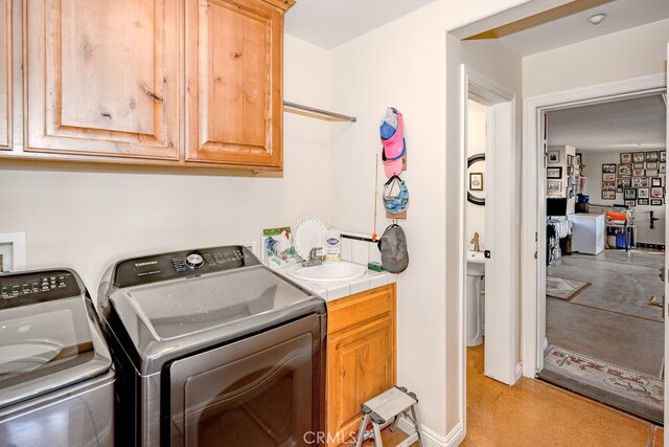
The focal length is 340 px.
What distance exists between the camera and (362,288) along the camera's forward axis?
1.82 meters

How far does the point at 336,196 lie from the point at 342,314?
2.98 feet

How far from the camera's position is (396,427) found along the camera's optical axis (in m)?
2.03

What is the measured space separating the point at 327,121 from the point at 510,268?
1631mm

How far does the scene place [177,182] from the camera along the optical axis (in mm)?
1725

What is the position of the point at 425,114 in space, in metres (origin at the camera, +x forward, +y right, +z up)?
(1.84, 0.49, 0.58)

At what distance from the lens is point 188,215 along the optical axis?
1.77 m

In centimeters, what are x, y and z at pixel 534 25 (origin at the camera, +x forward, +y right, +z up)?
(202, 118, 116)

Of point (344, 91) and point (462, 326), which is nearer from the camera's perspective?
point (462, 326)

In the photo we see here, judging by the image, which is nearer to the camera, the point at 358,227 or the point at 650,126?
the point at 358,227

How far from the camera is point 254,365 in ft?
3.66

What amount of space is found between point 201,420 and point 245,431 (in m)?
0.18

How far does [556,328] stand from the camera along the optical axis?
11.3 feet

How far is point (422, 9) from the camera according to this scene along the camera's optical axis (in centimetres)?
182

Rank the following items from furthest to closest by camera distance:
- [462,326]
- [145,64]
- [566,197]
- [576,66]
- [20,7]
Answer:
[566,197]
[576,66]
[462,326]
[145,64]
[20,7]

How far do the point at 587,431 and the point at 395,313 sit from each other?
4.24ft

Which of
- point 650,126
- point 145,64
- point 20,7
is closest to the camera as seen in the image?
point 20,7

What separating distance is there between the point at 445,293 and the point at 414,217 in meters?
0.44

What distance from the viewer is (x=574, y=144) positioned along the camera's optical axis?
740 cm

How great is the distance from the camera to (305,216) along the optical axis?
7.54 ft

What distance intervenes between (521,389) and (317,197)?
1971mm

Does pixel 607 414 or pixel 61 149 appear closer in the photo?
pixel 61 149

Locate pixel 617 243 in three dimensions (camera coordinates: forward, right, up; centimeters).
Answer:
(826, 680, -48)
